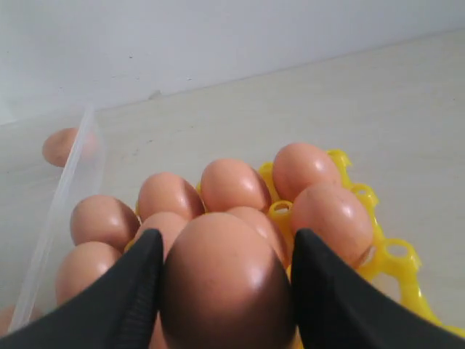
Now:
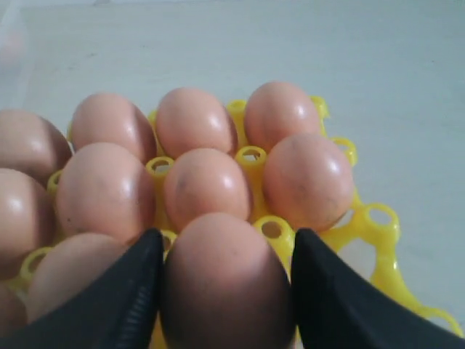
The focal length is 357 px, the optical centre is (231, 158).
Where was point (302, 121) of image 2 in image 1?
[320, 173]
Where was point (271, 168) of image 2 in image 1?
[295, 216]
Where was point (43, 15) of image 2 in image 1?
[111, 115]
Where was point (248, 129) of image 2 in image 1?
[277, 186]
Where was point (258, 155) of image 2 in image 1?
[287, 208]
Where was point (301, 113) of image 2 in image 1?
[319, 167]
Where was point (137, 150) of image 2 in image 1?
[189, 216]
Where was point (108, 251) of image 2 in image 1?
hidden
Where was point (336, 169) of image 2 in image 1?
[349, 210]
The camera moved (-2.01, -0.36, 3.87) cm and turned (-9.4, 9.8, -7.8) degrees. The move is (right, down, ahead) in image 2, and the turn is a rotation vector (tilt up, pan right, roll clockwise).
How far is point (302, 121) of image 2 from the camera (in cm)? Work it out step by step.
Same point in image 1: (320, 173)
Lens distortion: small
Corrected for the turn = (320, 173) rotated by (9.4, -9.8, 7.8) degrees = (259, 122)
Disparity in x = 259 - 302 = -43 px
Pixels from centre = 259 - 231 = 28 px
Depth = (focal length * move right - pixels from centre * move ahead) / disparity = (357 * (-2.01) - 28 * 3.87) / (-43) = (-717.57 - 108.36) / (-43) = -825.93 / (-43) = 19.2 cm
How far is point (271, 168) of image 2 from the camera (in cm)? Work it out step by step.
Same point in image 1: (295, 216)
Lens distortion: small
Corrected for the turn = (295, 216) rotated by (9.4, -9.8, 7.8) degrees = (229, 160)
Disparity in x = 229 - 271 = -42 px
Pixels from centre = 229 - 231 = -2 px
Depth = (focal length * move right - pixels from centre * move ahead) / disparity = (357 * (-2.01) - (-2) * 3.87) / (-42) = (-717.57 - (-7.74)) / (-42) = -709.83 / (-42) = 16.9 cm
